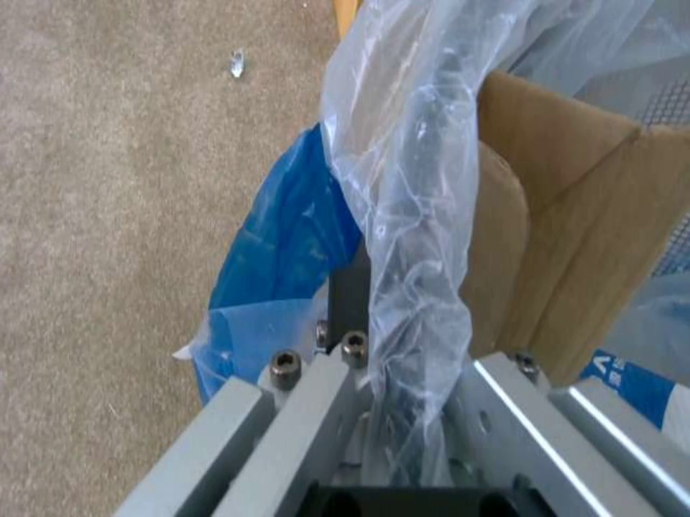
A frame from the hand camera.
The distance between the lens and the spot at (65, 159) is 0.44 meters.
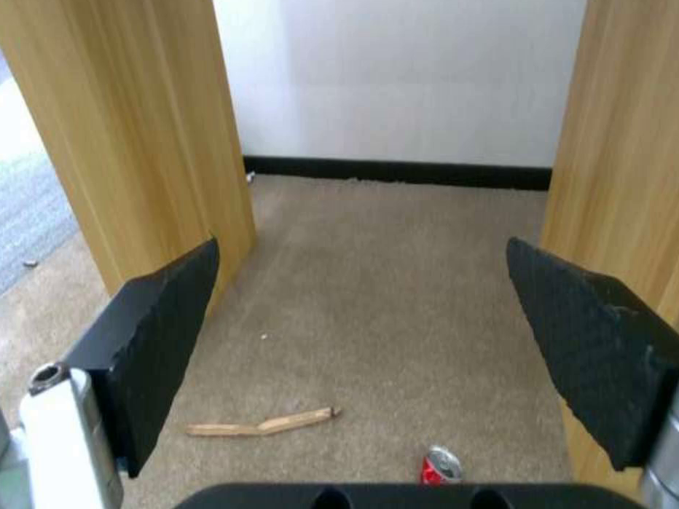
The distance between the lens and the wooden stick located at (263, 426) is 0.56 meters.
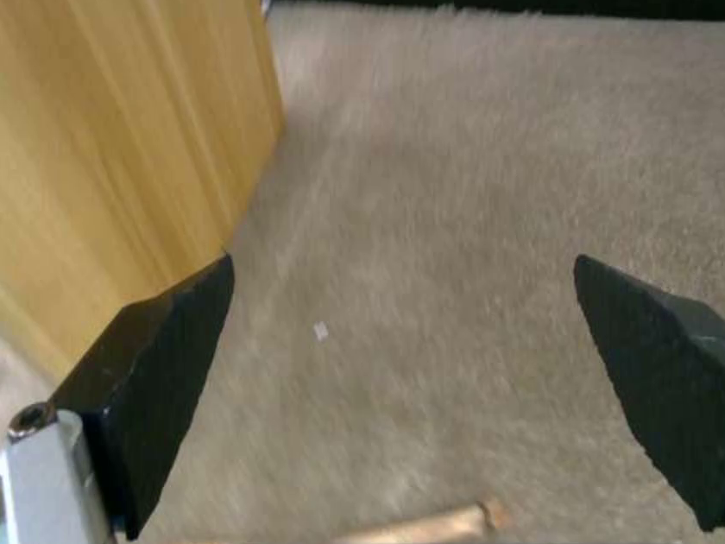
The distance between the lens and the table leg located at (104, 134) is 0.34 meters.
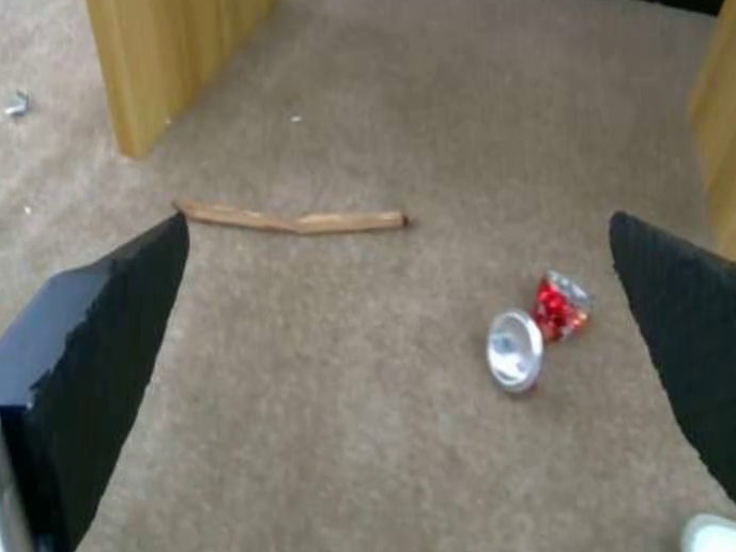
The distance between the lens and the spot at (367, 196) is 0.60 meters.
